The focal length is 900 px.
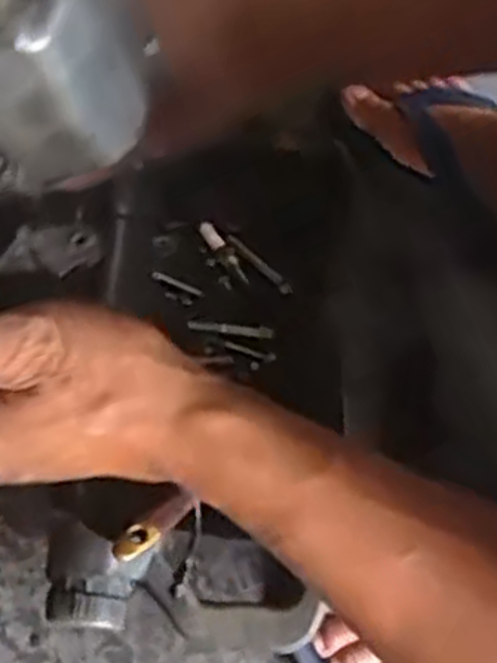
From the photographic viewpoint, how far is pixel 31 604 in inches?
22.62

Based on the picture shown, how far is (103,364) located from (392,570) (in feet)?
0.393

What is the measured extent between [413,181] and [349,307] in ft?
0.343

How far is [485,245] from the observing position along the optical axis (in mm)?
671

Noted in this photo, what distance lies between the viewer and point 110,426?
312mm

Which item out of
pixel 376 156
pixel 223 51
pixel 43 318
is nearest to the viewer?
pixel 43 318

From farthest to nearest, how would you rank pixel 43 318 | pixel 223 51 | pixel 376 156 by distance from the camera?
pixel 376 156
pixel 223 51
pixel 43 318

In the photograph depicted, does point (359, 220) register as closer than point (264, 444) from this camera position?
No

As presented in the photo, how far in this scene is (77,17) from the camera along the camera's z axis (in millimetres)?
259

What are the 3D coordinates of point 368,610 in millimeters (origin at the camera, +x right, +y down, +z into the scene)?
(40, 93, 311)

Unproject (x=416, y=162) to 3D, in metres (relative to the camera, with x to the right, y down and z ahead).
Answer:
(0.123, -0.125, 0.665)

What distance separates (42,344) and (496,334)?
0.448 m

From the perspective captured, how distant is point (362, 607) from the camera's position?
1.021ft

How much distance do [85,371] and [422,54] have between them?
8.77 inches

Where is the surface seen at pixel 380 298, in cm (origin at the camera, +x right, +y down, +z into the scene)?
(9.9, -2.5, 68.3)

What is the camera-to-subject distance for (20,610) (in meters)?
0.573

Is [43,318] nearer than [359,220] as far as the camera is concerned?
Yes

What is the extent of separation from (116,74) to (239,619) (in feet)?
1.099

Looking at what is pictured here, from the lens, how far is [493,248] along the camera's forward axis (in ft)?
2.198

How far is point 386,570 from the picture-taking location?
12.24 inches

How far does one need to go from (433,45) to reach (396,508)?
0.214m

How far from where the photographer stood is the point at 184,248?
669 mm
